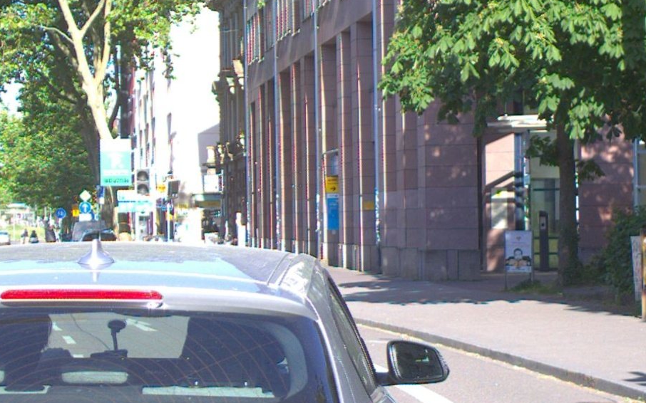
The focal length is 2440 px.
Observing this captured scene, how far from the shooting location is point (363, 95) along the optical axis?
75.6m

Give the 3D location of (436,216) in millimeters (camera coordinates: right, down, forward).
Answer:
(2911, 382, 62607)

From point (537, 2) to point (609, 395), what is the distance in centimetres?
1525

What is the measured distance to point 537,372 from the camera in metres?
25.5

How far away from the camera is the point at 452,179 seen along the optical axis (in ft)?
193

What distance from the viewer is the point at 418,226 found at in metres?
66.4

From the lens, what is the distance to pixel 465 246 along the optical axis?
58.8 metres

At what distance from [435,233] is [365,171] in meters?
13.3

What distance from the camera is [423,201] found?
62.9 metres

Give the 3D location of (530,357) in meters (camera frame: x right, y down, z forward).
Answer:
(2.32, 1.73, 27.36)

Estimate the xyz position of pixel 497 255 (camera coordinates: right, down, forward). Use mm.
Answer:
(4188, 1305, 58839)

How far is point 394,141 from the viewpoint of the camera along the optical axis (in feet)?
236

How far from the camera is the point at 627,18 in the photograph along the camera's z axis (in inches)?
1440

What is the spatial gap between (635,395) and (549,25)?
50.3 feet

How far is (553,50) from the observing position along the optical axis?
37329mm
